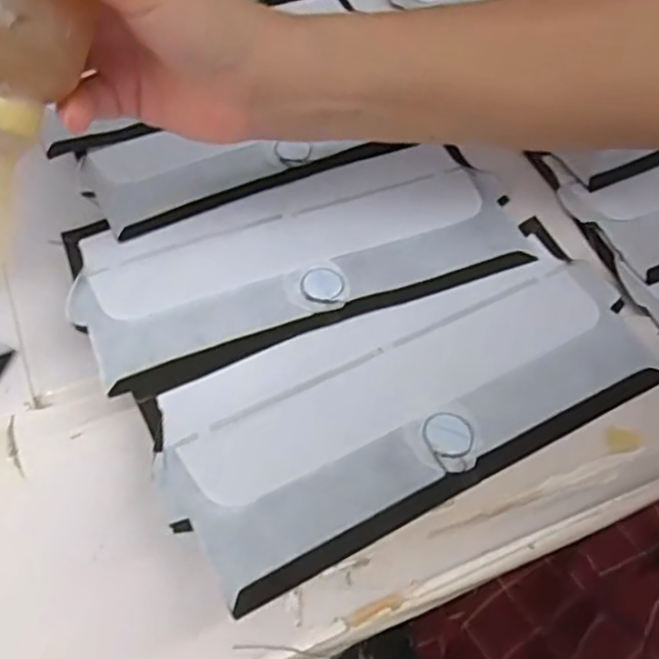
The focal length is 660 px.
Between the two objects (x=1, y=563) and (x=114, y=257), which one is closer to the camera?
(x=1, y=563)

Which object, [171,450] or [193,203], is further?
[193,203]

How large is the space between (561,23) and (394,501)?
0.219 m

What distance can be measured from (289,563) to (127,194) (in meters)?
0.215

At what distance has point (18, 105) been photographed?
0.232m

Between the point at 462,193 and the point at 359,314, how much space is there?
4.25 inches

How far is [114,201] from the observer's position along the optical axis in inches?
13.98

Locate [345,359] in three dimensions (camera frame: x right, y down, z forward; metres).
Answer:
(0.007, 0.014, 0.318)

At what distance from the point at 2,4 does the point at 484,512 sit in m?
0.267

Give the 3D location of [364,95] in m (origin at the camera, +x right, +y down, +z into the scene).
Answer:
(0.015, -0.099, 0.279)

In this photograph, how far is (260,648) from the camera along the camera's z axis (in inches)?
10.64

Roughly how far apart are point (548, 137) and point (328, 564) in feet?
0.723

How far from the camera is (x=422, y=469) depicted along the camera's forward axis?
0.955 ft

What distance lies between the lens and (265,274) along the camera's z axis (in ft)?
1.108

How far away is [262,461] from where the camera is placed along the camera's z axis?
284 mm

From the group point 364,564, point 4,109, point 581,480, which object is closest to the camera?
point 4,109

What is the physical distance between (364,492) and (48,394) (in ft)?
0.537

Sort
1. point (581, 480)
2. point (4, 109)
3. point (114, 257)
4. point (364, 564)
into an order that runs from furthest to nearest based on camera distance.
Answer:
point (114, 257) > point (581, 480) > point (364, 564) > point (4, 109)

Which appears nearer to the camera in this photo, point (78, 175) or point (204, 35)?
point (204, 35)

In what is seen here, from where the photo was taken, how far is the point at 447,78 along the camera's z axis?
281 mm

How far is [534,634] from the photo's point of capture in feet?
1.450

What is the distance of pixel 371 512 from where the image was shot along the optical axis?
27.8cm

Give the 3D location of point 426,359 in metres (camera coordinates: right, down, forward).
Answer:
(0.047, 0.015, 0.325)
